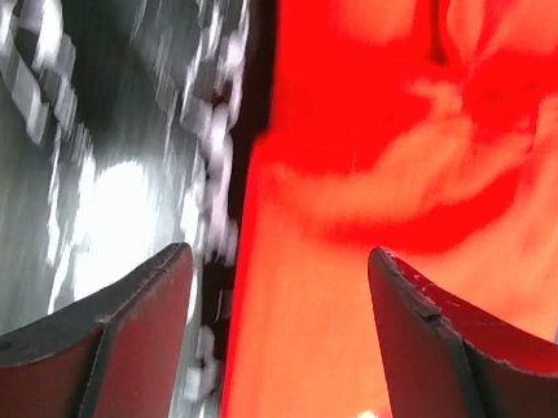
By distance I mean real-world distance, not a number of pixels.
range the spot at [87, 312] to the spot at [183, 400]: 7 inches
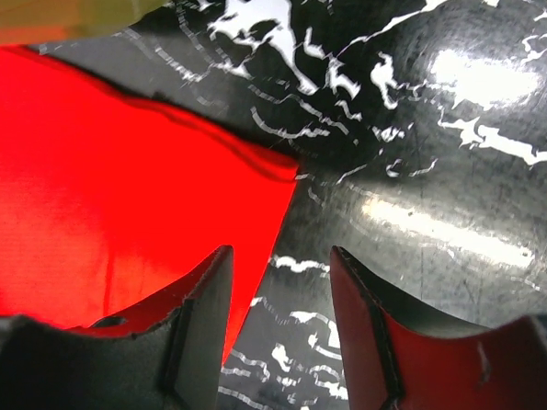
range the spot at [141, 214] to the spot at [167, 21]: 4 inches
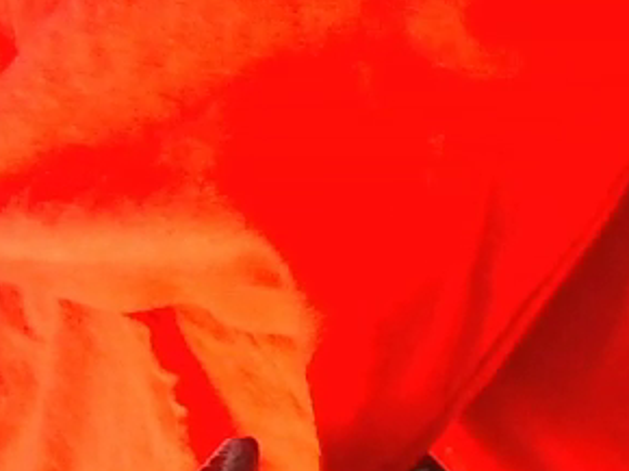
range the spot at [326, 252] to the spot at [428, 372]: 1 inch
